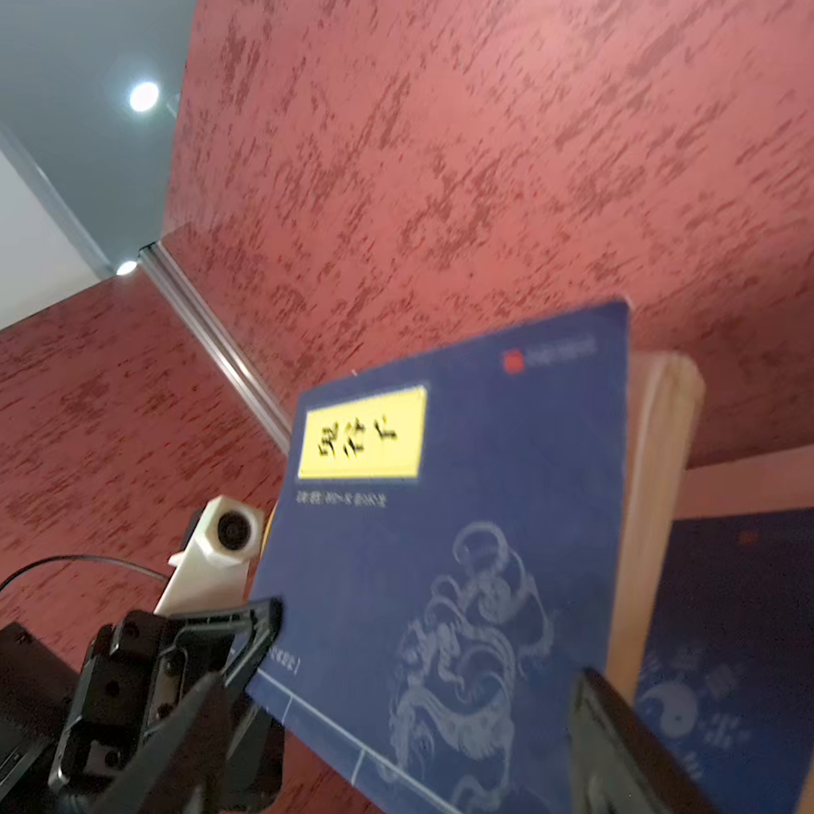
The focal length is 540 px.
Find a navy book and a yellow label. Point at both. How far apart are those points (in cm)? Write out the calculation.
Navy book: pixel (440, 559), depth ≈ 15.9 cm
Yellow label: pixel (360, 435), depth ≈ 21.3 cm
Difference in the image plane ≈ 4.0 cm
Depth difference = 21.3 − 15.9 = 5.4 cm
Total distance = √(difference in the image plane² + depth difference²) = √(4.0² + 5.4²) = 6.7 cm
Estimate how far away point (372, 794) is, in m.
0.146
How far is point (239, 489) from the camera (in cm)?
84.3
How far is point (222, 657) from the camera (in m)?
0.256
